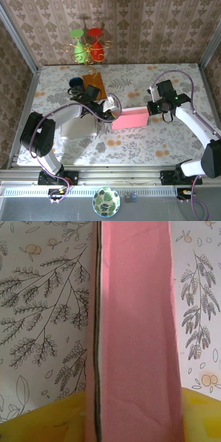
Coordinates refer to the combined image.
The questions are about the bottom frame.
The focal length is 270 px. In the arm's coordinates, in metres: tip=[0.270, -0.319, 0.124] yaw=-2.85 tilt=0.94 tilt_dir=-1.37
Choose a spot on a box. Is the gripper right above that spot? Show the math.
Box: pixel (131, 279)
Spot straight below the gripper: (135, 403)
Gap right in the image ≈ -0.004 m
Gap up in the image ≈ 0.032 m
Image right, in the arm's axes = (cos(yaw), sin(yaw)) = (cos(-2.85), sin(-2.85)) = (-0.958, -0.287)
Image up, in the arm's axes = (-sin(yaw), cos(yaw)) = (0.287, -0.958)
Move = gap right × image right + gap up × image up = -0.004 × (-0.958, -0.287) + 0.032 × (0.287, -0.958) = (0.013, -0.030) m
New position = tip + move = (0.270, -0.319) + (0.013, -0.030) = (0.283, -0.349) m
Length of the move = √(0.013² + (-0.030)²) = 0.033 m
Lined up (within 0.02 m)? 0.033 ≥ 0.02, so no
